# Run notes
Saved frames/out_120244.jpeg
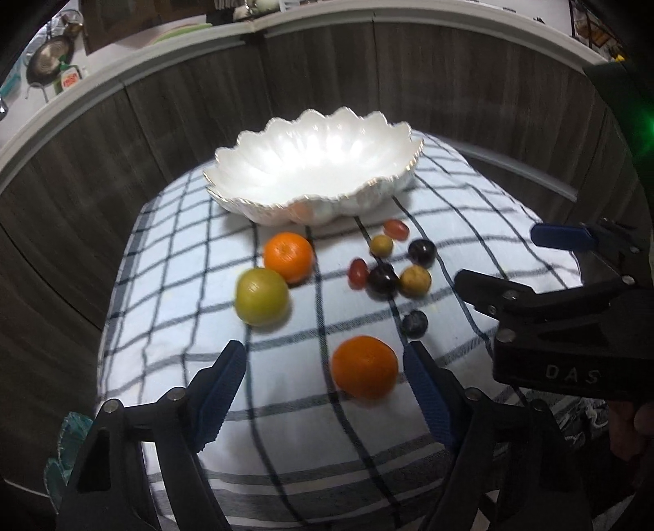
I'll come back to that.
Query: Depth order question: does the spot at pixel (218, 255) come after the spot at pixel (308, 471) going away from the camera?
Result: Yes
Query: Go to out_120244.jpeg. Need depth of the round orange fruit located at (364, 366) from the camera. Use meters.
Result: Approx. 0.143 m
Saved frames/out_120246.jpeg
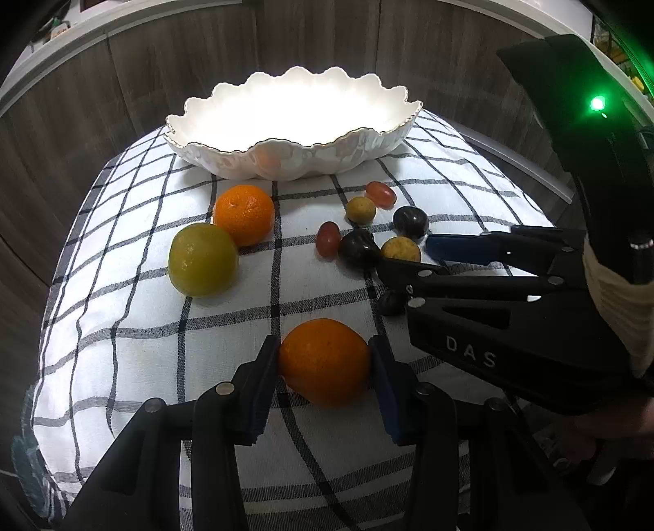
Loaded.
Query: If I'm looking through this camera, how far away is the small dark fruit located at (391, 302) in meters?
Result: Approx. 0.147 m
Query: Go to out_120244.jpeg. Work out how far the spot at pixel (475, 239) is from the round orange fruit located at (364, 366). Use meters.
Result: Approx. 0.196 m
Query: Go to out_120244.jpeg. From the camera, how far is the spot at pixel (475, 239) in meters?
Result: Approx. 0.237 m
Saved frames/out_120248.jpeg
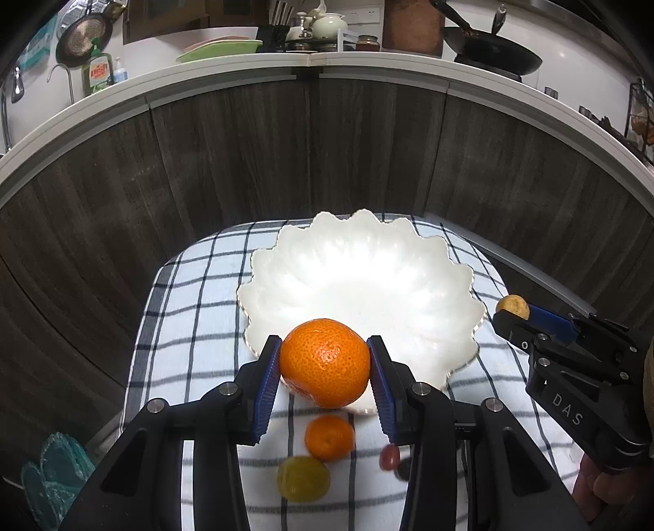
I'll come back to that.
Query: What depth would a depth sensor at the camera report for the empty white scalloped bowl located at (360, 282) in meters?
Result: Approx. 0.358 m
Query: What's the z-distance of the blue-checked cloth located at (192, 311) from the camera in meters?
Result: Approx. 0.321 m
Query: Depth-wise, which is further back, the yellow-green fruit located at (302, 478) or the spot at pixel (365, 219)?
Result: The spot at pixel (365, 219)
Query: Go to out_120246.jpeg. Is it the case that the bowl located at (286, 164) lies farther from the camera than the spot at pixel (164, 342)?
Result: Yes
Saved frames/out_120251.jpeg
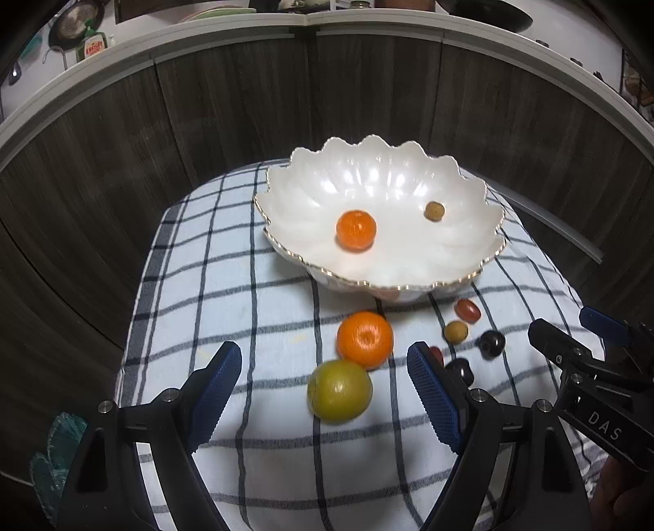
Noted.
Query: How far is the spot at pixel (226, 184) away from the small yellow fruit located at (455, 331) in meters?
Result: Approx. 0.406 m
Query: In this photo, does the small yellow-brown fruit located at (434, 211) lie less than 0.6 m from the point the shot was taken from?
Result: Yes
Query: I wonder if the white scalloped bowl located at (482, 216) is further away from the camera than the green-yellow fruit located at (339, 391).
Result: Yes
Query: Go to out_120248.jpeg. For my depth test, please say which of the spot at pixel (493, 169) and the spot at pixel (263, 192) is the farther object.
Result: The spot at pixel (263, 192)
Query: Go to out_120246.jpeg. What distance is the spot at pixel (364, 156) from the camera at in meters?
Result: Approx. 0.192 m
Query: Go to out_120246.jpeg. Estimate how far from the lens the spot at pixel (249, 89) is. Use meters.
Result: Approx. 0.289 m
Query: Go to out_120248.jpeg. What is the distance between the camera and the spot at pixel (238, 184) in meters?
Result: Approx. 0.576 m
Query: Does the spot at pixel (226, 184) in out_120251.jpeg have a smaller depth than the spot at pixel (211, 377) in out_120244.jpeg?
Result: No
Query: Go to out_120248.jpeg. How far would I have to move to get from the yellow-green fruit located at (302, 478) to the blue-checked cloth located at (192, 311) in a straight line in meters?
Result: Approx. 0.264 m
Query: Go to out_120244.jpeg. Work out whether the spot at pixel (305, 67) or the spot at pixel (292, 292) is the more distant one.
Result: The spot at pixel (305, 67)
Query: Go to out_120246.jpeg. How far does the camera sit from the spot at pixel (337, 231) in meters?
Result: Approx. 0.176 m
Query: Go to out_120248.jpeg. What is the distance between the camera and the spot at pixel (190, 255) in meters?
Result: Approx. 0.401 m
